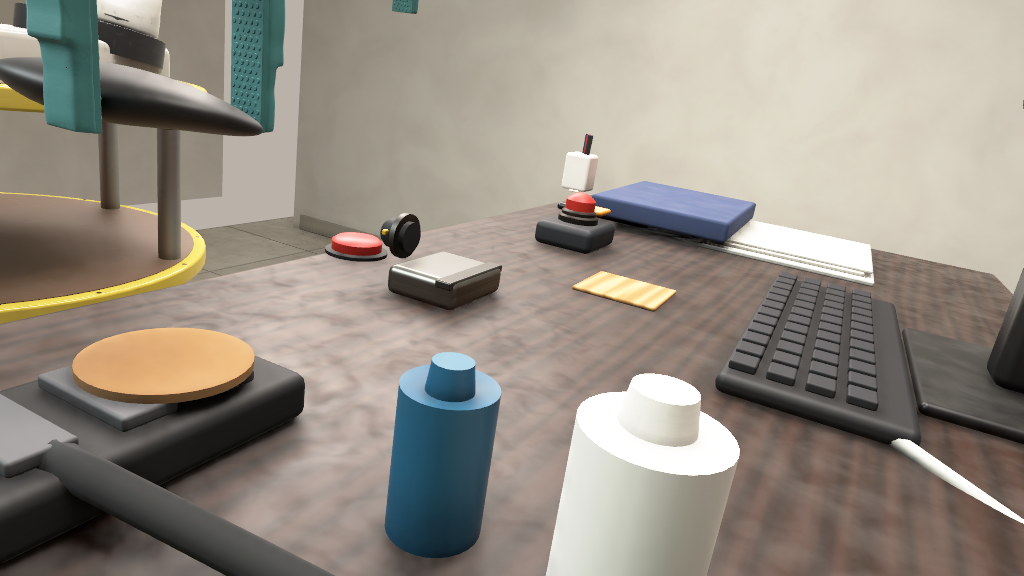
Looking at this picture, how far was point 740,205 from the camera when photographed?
127.5 centimetres

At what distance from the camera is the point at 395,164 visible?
3449 millimetres

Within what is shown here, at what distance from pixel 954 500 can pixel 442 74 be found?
10.128 feet

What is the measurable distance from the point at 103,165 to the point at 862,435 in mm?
1141

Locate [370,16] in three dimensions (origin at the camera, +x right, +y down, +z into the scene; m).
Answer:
(-0.710, -1.362, 3.340)

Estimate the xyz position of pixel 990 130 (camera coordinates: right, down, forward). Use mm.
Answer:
(1648, -543, 2294)

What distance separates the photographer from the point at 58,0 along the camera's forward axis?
0.869 ft

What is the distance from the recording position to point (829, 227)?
2.58 meters

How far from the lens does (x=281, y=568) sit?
26.3cm

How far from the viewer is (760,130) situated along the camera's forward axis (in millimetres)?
2625

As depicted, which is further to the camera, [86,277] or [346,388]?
[86,277]

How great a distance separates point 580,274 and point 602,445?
2.025 feet

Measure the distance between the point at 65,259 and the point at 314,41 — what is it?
9.848 feet

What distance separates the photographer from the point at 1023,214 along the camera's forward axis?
90.48 inches

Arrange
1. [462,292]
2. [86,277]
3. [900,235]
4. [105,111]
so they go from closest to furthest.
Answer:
[105,111], [462,292], [86,277], [900,235]

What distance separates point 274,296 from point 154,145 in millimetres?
3826

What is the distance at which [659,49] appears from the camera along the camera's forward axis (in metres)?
2.74

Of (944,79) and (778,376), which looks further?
(944,79)

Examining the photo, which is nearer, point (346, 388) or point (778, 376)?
point (346, 388)

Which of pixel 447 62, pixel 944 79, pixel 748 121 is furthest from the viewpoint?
pixel 447 62

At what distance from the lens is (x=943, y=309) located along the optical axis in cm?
94.0

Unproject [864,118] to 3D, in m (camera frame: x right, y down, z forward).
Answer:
(1.301, -0.625, 2.457)

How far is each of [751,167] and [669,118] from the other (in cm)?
39.2
